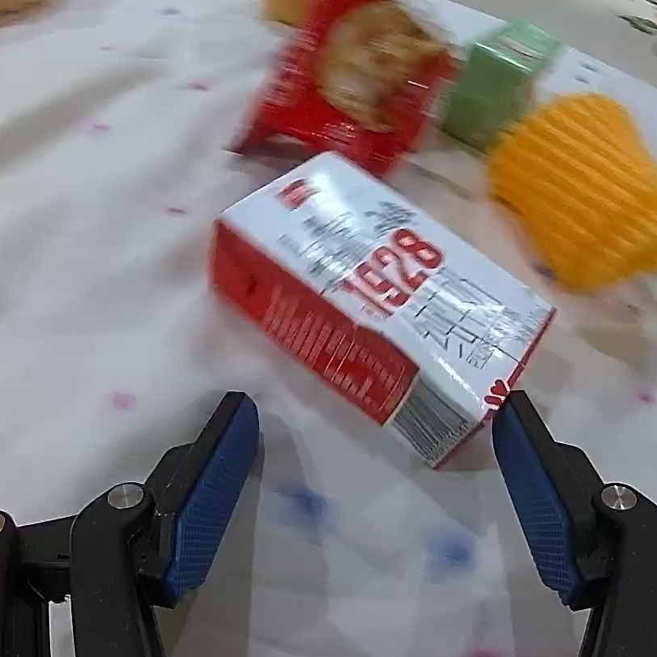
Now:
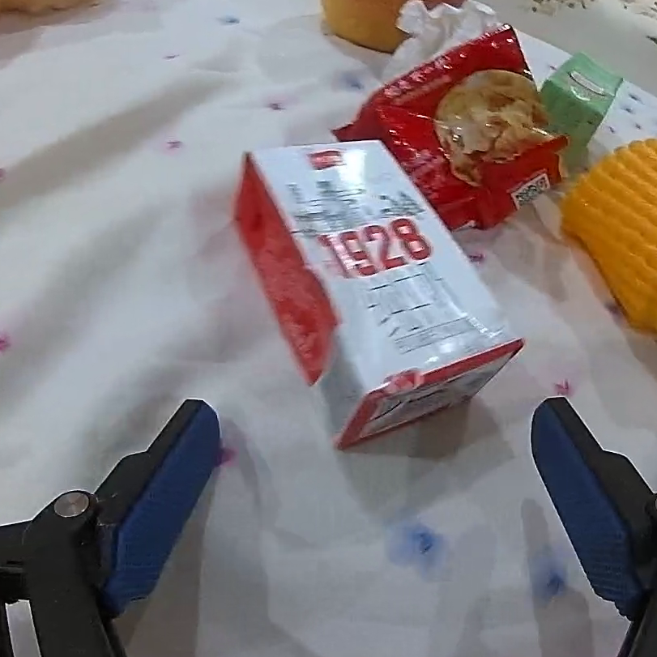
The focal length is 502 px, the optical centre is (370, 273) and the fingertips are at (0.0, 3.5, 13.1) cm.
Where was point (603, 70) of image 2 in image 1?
[539, 34]
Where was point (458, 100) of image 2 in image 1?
[337, 52]
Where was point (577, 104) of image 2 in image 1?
[504, 66]
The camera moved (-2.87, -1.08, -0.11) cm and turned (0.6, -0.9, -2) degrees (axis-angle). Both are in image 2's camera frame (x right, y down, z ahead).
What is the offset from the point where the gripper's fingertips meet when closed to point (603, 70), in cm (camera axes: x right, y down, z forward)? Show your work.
Same point in image 1: (539, 34)
Lens distortion: too large to triangulate
Depth by eye ~ 25.0 cm
Right of the camera ~ 13.5 cm
Down from the camera ~ -11.7 cm
Offset = (right, down, depth) - fingertips = (13.5, -11.7, 25.0) - (0.0, 3.5, 13.1) = (13.5, -15.2, 11.9) cm
Would closing now pinch that exact spot? no
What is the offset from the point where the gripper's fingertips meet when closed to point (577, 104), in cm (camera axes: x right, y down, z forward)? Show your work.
Same point in image 1: (504, 66)
Lens distortion: too large to triangulate
Depth by eye ~ 20.3 cm
Right of the camera ~ 9.3 cm
Down from the camera ~ -7.6 cm
Offset = (right, down, depth) - fingertips = (9.3, -7.6, 20.3) - (0.0, 3.5, 13.1) = (9.3, -11.1, 7.2) cm
Would closing now pinch that exact spot? no
